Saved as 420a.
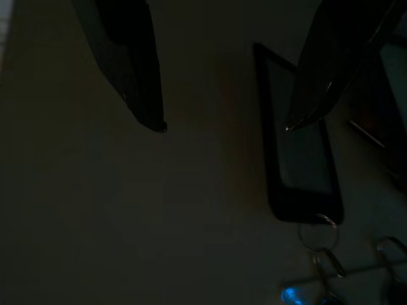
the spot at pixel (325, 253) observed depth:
14.0 cm.
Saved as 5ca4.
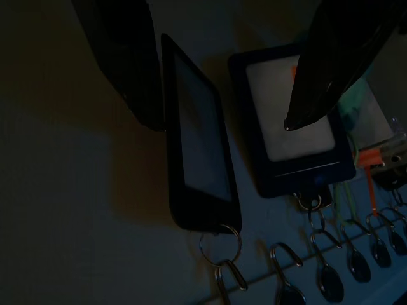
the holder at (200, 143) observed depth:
12.8 cm.
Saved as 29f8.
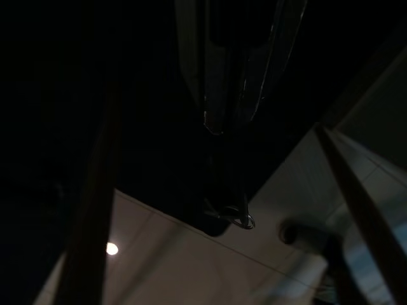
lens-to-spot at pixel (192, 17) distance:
6.2 cm.
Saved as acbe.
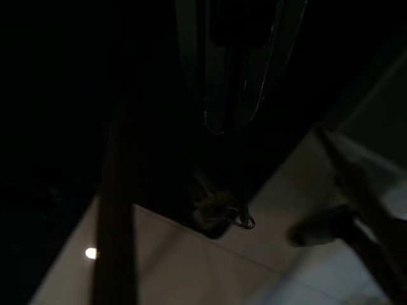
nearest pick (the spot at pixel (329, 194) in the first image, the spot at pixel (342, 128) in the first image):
The spot at pixel (329, 194) in the first image.
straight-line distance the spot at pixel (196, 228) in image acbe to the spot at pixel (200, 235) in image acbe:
3.9 cm.
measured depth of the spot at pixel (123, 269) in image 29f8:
100.8 cm.
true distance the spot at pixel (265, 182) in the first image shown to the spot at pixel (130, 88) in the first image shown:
9.7 cm.
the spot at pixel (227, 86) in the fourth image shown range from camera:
7.9 cm.
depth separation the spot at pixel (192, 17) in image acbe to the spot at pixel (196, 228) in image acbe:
84.2 cm.
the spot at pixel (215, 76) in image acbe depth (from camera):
7.5 cm.
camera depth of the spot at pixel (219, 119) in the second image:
16.4 cm.
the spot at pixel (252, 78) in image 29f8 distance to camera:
7.3 cm.
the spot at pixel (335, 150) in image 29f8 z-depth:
73.3 cm.
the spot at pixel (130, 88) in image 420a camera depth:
7.7 cm.
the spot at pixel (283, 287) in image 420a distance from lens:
12.9 cm.
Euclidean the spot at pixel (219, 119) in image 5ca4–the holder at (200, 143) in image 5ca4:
4.1 cm.
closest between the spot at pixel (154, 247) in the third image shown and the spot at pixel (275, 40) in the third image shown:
The spot at pixel (275, 40) in the third image shown.
